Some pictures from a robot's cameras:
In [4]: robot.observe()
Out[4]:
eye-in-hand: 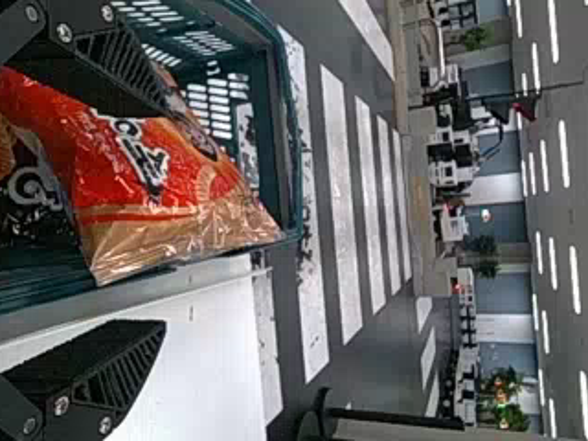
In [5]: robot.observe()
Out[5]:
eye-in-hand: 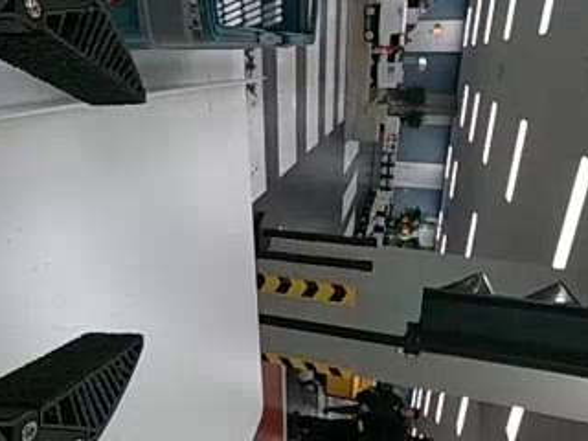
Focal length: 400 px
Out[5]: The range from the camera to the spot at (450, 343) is 6 ft.
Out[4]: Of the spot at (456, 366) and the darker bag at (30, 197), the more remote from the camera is the spot at (456, 366).
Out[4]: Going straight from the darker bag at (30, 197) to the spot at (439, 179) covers 30 ft.
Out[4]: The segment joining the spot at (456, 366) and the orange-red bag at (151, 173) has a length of 36 ft.
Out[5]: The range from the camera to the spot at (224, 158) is 2 ft.
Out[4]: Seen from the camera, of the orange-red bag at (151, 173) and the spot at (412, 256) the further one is the spot at (412, 256).
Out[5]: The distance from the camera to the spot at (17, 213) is 1 ft.
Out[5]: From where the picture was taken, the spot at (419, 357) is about 9 ft away.
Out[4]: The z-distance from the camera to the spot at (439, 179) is 28 ft.
